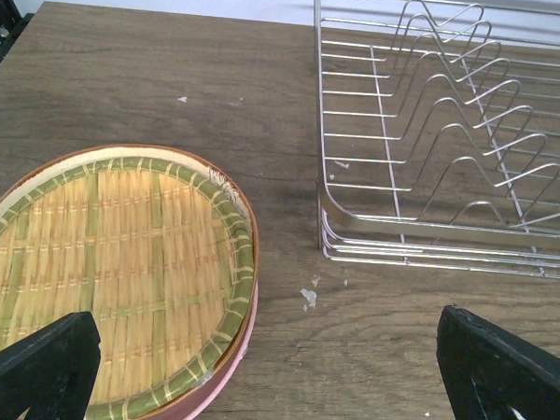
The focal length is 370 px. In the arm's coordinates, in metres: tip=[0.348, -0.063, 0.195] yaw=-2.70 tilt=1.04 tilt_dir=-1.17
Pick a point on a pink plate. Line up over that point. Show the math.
Pink plate: pixel (233, 359)
Spot straight below the gripper: (247, 405)
Offset right in the picture ≈ -0.010 m
Offset up in the picture ≈ 0.023 m
Picture right, in the arm's axes = (cos(yaw), sin(yaw)) = (cos(-2.70), sin(-2.70)) = (-0.904, -0.427)
Picture up, in the arm's axes = (-sin(yaw), cos(yaw)) = (0.427, -0.904)
Move = offset right × picture right + offset up × picture up = -0.010 × (-0.904, -0.427) + 0.023 × (0.427, -0.904) = (0.019, -0.017) m
Goal = tip + move = (0.348, -0.063) + (0.019, -0.017) = (0.367, -0.080) m
Distance to move = √(0.019² + (-0.017)²) = 0.025 m
Already lined up (within 0.02 m)? 0.025 ≥ 0.02, so no
